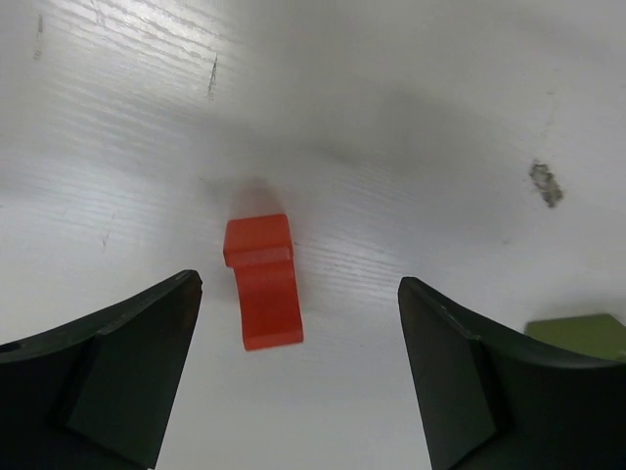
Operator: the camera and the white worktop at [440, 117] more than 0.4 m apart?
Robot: no
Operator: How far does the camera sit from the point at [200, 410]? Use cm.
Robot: 24.6 cm
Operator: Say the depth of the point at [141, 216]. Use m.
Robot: 0.181 m
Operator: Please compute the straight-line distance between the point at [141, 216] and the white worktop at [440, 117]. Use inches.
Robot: 5.8 in
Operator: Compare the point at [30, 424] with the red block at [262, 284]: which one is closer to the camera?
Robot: the point at [30, 424]
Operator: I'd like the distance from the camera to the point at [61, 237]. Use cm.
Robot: 18.0 cm
